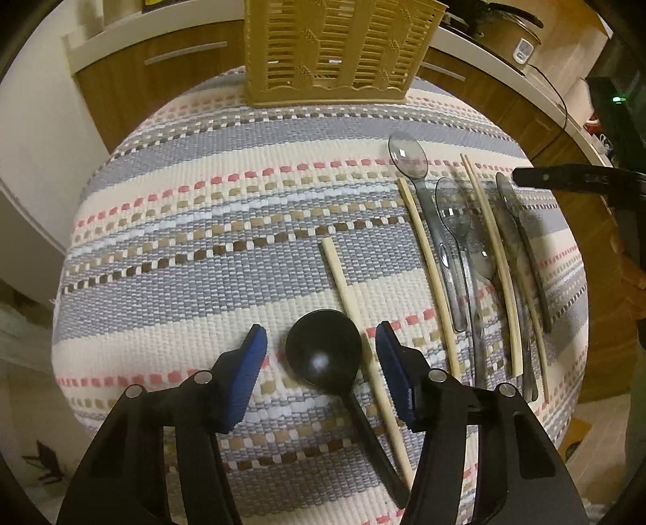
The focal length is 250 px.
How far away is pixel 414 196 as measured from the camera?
0.594 feet

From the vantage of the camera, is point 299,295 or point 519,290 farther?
point 519,290

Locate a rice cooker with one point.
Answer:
[513,32]

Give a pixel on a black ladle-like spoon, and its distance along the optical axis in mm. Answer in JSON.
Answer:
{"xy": [323, 355], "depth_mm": 112}

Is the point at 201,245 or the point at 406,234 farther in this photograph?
the point at 406,234

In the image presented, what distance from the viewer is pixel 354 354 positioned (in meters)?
0.12

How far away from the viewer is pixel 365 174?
18.2 centimetres

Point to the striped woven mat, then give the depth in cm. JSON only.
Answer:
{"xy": [201, 242], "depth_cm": 14.1}

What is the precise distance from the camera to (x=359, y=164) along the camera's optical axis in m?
0.18

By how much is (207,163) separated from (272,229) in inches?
3.22

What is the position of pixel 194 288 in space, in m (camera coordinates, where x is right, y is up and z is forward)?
(-0.075, -0.011, 0.130)

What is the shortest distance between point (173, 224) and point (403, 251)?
15.6 centimetres

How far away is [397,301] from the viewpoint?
0.15m

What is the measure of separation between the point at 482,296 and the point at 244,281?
0.17 metres

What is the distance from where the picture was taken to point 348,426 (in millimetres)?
115

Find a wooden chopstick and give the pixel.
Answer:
[355, 318]

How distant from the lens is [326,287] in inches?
5.64

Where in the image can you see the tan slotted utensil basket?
(334, 53)

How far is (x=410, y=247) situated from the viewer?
163 mm

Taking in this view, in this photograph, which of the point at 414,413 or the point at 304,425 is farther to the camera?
the point at 304,425

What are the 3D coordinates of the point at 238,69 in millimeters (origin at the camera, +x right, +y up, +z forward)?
(-111, 256, 230)

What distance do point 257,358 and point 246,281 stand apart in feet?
0.16
